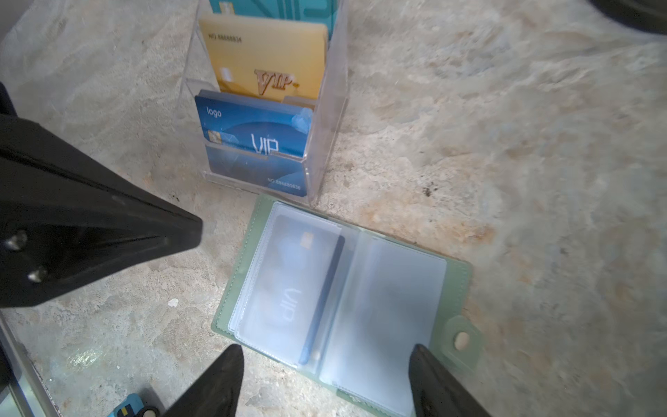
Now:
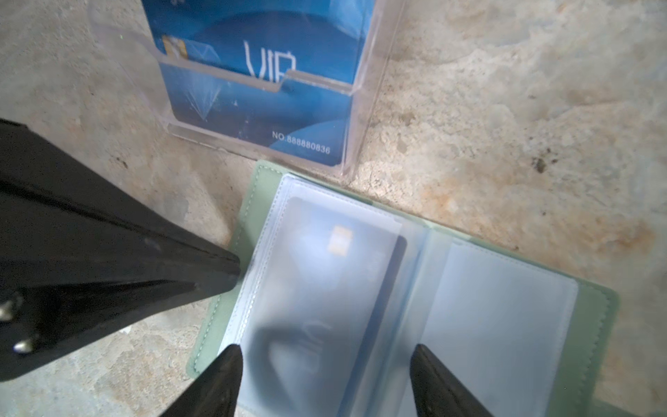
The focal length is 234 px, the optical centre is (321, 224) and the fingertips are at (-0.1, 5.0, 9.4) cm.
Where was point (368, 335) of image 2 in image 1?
[322, 296]
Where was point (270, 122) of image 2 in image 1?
[266, 173]
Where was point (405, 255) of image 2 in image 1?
[344, 247]
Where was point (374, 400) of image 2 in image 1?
[329, 336]
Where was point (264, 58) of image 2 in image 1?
[262, 141]
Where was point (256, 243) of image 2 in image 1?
[257, 243]
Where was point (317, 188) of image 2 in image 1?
[293, 209]
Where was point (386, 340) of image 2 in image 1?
[335, 298]
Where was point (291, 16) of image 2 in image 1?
[274, 124]
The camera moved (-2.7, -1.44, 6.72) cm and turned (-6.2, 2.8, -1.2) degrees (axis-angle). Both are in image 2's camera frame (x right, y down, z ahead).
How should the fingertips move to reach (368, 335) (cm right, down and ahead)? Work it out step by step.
Same point in image 1: (322, 296)
Lens distortion: small
Without the rotation = (322, 296) rotated by (6.2, -2.8, 1.2) degrees = (309, 269)
Shift in y = 269 - 335 = -66 px
Pixels from centre = 269 - 224 = 45 px
Depth = (focal length * move down - pixels from centre * move ahead) / shift = (234 * (-1.44) - 45 * 6.72) / (-66) = (-336.96 - 302.4) / (-66) = -639.36 / (-66) = 9.7 cm
Right of the camera: about 1.9 cm
Down from the camera: about 4.3 cm
Offset = (right, down, depth) - fingertips = (1.9, 4.3, 9.7) - (-0.1, 5.0, 9.4) = (2.0, -0.7, 0.3) cm
Would the fingertips close on that exact spot? maybe
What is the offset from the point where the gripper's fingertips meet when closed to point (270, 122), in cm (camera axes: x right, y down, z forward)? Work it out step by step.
Same point in image 1: (266, 173)
Lens distortion: small
Without the rotation = (266, 173) rotated by (6.2, -2.8, 1.2) degrees = (253, 144)
Shift in y = 144 - 122 = 22 px
Pixels from centre = 144 - 224 = -80 px
Depth = (focal length * move down - pixels from centre * move ahead) / shift = (234 * (-1.44) - (-80) * 6.72) / 22 = (-336.96 - (-537.6)) / 22 = 200.64 / 22 = 9.1 cm
Right of the camera: about -2.0 cm
Down from the camera: about -3.7 cm
Offset = (right, down, depth) - fingertips = (-2.0, -3.7, 9.1) - (-0.1, 5.0, 9.4) = (-1.9, -8.7, -0.3) cm
Would the fingertips close on that exact spot? no
